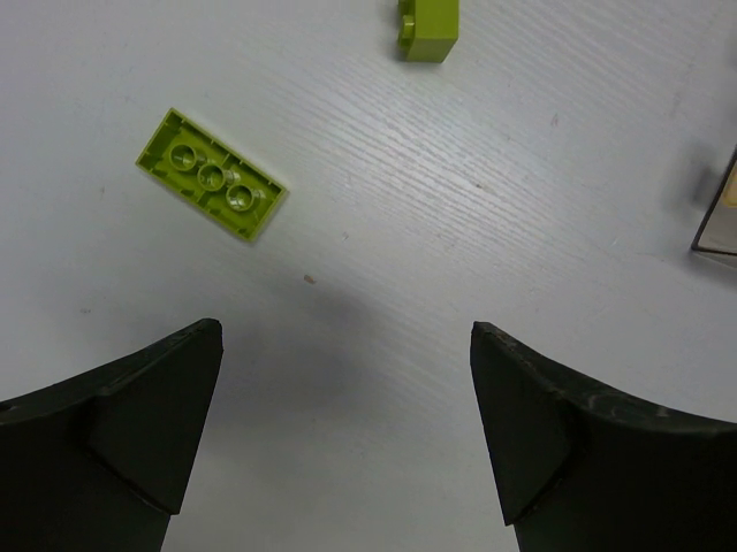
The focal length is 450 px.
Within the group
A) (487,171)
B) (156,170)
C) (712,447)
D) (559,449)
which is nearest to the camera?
(712,447)

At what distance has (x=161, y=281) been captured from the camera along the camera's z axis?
238 millimetres

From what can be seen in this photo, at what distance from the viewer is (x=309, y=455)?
255 mm

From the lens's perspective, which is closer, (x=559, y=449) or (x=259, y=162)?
(x=559, y=449)

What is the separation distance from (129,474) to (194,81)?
19.6 centimetres

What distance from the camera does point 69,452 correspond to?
0.242 feet

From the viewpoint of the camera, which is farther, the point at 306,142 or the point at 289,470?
the point at 289,470

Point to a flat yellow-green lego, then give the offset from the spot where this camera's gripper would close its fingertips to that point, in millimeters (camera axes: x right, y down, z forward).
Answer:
(211, 176), offset (-68, -68, 73)

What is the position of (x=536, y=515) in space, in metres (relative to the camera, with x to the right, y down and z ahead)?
(0.037, 0.049, 0.093)

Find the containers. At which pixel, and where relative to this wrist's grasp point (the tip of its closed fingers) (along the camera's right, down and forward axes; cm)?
(720, 220), offset (19.4, -4.8, 8.5)

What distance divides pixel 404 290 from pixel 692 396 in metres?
0.181

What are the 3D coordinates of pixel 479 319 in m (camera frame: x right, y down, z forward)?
(0.066, 0.021, 0.248)

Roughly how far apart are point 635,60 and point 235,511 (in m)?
0.328

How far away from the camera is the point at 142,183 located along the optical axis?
0.231 meters

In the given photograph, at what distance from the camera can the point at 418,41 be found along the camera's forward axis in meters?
0.202

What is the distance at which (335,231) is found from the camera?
9.37 inches

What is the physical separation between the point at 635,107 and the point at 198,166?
0.741 feet

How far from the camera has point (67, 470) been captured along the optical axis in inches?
2.88

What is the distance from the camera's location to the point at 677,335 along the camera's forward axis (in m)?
0.254
